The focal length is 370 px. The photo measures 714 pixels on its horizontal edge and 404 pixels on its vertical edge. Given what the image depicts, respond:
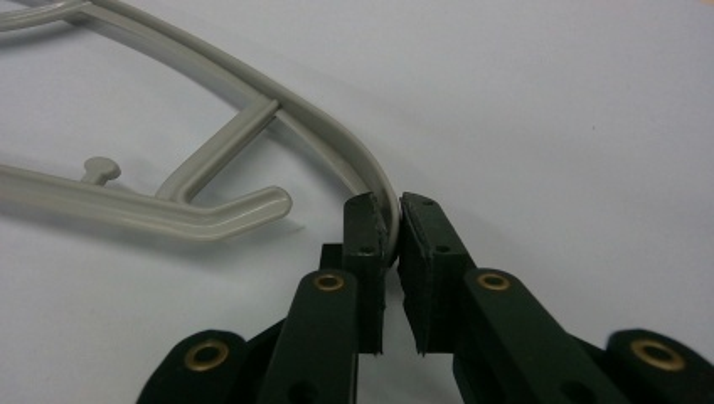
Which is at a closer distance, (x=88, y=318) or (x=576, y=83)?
(x=88, y=318)

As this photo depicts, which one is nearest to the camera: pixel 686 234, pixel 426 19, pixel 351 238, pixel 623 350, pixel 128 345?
pixel 623 350

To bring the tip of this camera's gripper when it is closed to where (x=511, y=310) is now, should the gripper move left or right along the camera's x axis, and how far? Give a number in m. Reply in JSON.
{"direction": "right", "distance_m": 0.017}

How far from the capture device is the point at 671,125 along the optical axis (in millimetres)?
154

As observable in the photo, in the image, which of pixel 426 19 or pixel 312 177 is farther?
pixel 426 19

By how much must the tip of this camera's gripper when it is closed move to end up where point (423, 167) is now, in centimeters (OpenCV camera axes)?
(1.6, -2.1, 2.3)

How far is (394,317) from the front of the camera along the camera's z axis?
0.306ft

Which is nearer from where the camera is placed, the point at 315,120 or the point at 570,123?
the point at 315,120

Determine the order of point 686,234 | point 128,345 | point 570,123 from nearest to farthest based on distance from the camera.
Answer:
point 128,345 → point 686,234 → point 570,123

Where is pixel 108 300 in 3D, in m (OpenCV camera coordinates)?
(-0.072, 0.028, 0.106)

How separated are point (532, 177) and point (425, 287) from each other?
85 mm

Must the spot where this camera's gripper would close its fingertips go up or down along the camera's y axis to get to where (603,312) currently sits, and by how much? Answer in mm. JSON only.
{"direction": "down", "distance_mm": 26}

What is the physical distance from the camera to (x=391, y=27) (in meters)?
0.172

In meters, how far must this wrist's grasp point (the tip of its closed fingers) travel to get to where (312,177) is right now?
0.029

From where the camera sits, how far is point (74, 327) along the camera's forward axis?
102 millimetres

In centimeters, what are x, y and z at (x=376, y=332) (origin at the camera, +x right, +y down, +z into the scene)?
(0.4, 2.7, 7.5)

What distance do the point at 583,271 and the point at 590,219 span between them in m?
0.021

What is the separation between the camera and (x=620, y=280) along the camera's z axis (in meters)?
0.119

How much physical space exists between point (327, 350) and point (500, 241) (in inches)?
3.49

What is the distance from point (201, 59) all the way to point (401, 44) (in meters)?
0.087

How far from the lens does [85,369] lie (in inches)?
3.82

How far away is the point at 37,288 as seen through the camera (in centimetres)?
10.6

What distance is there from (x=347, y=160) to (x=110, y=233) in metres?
0.079

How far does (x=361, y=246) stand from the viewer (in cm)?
7.6

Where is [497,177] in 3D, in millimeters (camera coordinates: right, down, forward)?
(53, -9, 135)

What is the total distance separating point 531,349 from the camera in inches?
2.09

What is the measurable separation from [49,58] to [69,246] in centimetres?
8.9
